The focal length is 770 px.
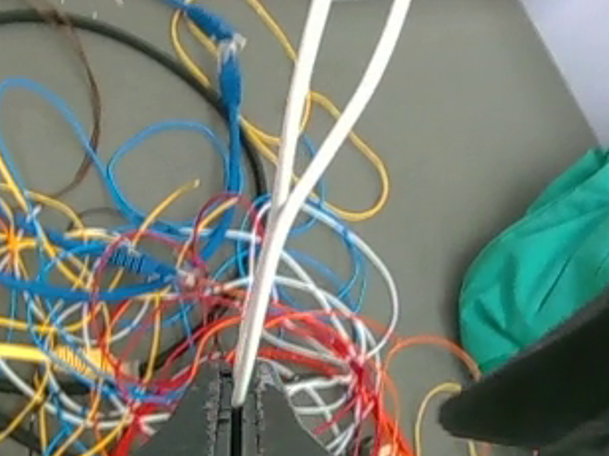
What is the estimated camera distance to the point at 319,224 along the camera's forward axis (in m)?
0.504

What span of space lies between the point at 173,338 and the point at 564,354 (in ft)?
0.700

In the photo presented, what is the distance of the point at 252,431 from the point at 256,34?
0.477 metres

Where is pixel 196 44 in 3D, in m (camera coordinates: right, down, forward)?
(-0.072, -0.122, 0.518)

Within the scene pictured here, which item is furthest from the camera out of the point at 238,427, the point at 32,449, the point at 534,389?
the point at 32,449

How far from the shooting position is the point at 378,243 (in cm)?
52.5

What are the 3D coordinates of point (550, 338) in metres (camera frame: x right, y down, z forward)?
(0.080, 0.037, 0.260)

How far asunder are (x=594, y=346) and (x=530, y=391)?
2.7 centimetres

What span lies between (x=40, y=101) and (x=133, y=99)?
5.9 cm

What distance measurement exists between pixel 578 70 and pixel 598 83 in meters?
0.023

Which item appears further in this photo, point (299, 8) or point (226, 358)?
point (299, 8)

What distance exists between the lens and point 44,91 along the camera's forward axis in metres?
0.438

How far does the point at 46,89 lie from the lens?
1.441 ft

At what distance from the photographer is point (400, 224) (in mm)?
544

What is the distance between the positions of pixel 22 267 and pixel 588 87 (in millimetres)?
568

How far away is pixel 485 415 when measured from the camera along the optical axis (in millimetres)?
277

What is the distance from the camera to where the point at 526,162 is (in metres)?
0.656

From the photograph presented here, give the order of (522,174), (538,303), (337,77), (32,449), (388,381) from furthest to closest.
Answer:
(522,174)
(337,77)
(538,303)
(388,381)
(32,449)

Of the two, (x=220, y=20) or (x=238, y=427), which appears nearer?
(x=238, y=427)

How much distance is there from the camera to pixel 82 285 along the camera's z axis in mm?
384

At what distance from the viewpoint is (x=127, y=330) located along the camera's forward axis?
0.391 metres

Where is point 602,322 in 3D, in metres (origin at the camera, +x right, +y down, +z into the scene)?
(0.093, 0.030, 0.249)

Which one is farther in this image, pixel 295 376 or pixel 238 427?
pixel 295 376
